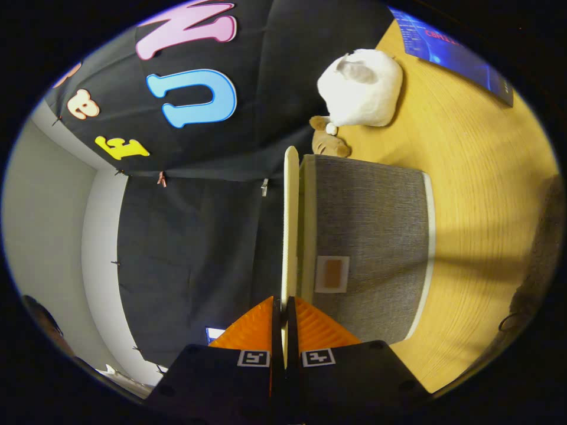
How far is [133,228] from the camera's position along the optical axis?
108.9cm

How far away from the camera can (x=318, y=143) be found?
0.543m

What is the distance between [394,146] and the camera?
0.920 ft

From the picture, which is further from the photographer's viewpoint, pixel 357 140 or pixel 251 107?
pixel 251 107

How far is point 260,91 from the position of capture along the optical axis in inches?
19.17

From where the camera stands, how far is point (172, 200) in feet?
3.699

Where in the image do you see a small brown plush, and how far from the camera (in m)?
(329, 141), 0.491 m

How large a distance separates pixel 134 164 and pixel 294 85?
1156mm

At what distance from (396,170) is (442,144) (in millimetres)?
93

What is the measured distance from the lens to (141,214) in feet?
3.649

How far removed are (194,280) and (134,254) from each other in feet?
1.765

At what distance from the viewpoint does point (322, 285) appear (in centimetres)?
16.4

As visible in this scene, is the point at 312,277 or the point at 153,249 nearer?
the point at 312,277

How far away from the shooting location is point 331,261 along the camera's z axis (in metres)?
0.168

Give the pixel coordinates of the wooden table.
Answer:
(481, 195)

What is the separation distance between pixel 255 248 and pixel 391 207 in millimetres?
941

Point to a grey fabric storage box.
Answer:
(375, 236)

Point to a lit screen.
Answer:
(455, 53)

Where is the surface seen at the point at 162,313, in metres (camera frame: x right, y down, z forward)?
(-0.831, 0.770, 0.951)

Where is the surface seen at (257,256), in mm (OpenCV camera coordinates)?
(-147, 279, 1044)

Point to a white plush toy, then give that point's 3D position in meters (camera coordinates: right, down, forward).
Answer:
(362, 88), at (0.111, -0.206, 0.204)

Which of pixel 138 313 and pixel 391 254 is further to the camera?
pixel 138 313
